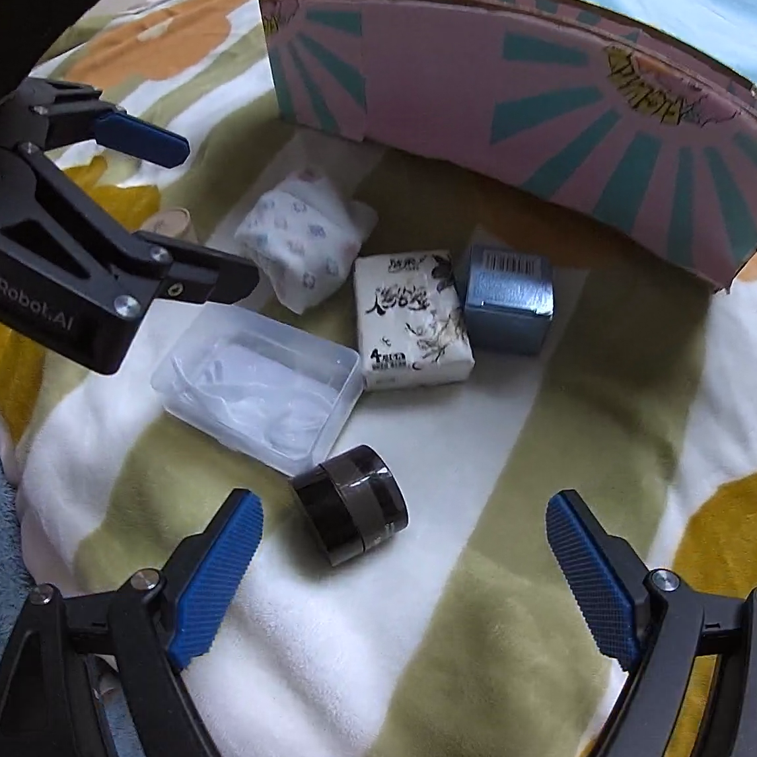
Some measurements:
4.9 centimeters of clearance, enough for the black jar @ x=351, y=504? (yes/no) yes
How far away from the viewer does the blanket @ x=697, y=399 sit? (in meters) That's 0.154 meters.
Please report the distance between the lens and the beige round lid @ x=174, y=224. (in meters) About 0.189 meters.
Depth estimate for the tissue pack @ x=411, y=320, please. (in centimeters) 16.8 centimeters, roughly.
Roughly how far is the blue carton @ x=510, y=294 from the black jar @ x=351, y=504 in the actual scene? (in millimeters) Straight line: 103 millimeters.
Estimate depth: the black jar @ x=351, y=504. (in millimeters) I'd estimate 124 millimeters.
